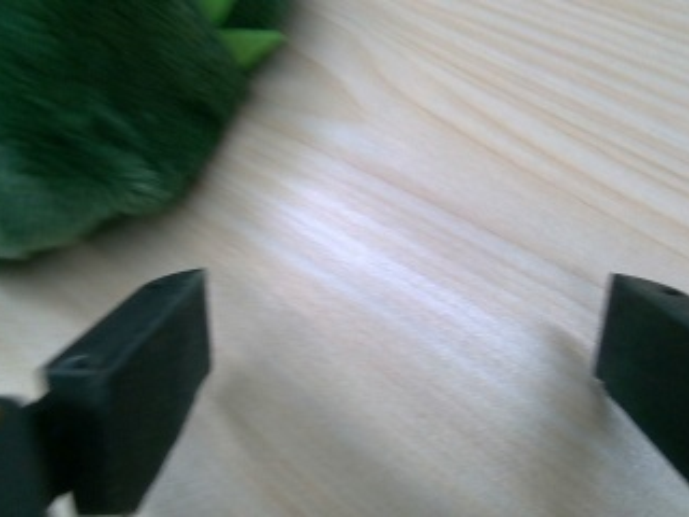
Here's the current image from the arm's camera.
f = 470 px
Is pixel (184, 330) more distant from the camera than 6cm?
Yes
I'd like to know the distance between pixel (390, 406) and pixel (160, 100). Measure in cm.
Approximately 8.9cm
Kindly provide the distance between pixel (184, 330) and pixel (278, 427). Measure in cm.
Approximately 3.6cm
Based on this photo, what's the distance between pixel (151, 457) and pixel (341, 345)? Measure in cm.
Approximately 4.8cm
Which one's nearer, pixel (483, 91) or pixel (341, 345)?
Pixel (341, 345)
